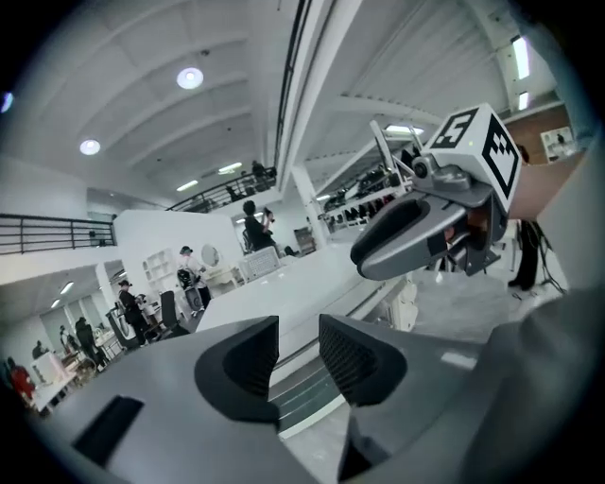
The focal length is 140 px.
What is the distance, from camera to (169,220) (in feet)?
9.884

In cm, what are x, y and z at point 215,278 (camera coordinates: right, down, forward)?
(-223.8, 90.8, 334.1)

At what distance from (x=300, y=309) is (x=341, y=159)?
4.342 meters

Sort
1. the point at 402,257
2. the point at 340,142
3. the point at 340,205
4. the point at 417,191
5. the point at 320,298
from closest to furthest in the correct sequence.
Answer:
1. the point at 402,257
2. the point at 417,191
3. the point at 320,298
4. the point at 340,205
5. the point at 340,142

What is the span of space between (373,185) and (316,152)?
2.418 meters

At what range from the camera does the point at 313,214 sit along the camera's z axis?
2.892 m

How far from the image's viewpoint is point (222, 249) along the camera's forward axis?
136.62 inches

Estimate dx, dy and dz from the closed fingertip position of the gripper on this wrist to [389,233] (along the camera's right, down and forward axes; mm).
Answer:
(86, -64, 27)

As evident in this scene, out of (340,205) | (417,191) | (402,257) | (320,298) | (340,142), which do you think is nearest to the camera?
(402,257)

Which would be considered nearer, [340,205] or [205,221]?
[340,205]

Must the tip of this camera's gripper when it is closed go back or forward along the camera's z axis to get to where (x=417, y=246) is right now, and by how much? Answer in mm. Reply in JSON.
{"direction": "back", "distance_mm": 24}

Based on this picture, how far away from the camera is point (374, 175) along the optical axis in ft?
4.362

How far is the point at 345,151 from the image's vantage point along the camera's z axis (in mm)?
3486

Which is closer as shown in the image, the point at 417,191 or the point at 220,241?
the point at 417,191

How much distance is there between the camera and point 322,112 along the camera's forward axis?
1393mm

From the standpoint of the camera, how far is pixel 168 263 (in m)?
2.932

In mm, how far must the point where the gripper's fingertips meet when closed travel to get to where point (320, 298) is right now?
97

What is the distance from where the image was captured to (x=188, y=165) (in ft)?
16.639

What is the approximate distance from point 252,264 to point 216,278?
2607mm

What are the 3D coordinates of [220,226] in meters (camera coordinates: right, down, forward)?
(-2.132, -0.461, 3.489)

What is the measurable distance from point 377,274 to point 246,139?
24.295ft

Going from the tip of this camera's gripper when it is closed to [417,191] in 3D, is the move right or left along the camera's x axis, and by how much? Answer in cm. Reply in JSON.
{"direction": "right", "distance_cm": 12.8}

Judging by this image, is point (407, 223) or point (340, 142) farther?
point (340, 142)

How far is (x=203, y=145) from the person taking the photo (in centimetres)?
445.8

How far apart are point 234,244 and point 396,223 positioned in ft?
12.834

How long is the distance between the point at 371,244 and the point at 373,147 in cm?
136.9

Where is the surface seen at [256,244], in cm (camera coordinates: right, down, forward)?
(-72.6, 1.2, 227.7)
